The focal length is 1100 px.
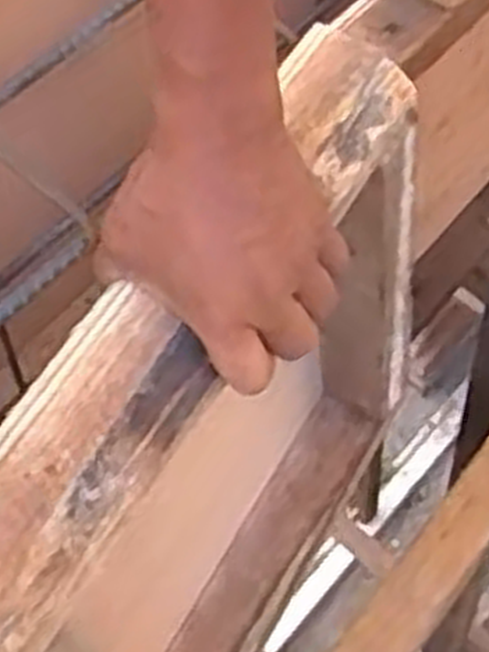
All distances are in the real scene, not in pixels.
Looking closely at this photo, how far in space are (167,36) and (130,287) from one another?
0.134 meters

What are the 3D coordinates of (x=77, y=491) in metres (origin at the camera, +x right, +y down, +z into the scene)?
(-0.072, 0.070, 0.492)

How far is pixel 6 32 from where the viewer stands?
718 mm

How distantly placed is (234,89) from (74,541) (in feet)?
0.673

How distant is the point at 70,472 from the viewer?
0.493 metres

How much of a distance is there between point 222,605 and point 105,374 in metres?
0.373

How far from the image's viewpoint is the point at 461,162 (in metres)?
0.990

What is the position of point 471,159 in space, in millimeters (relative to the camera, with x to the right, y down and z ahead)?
(208, -153, 986)

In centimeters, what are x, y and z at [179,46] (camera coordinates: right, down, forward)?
(-2.7, -11.6, 45.0)

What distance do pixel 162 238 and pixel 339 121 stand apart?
0.133 metres

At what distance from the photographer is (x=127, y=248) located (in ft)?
1.723

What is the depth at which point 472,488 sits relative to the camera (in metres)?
0.925

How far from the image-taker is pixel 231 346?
520 millimetres

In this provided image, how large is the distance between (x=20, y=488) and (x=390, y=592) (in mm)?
478

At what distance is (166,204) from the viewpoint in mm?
503

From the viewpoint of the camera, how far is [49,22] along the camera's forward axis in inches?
28.44

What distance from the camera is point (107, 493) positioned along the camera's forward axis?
0.497m

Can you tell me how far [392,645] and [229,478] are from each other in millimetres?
195
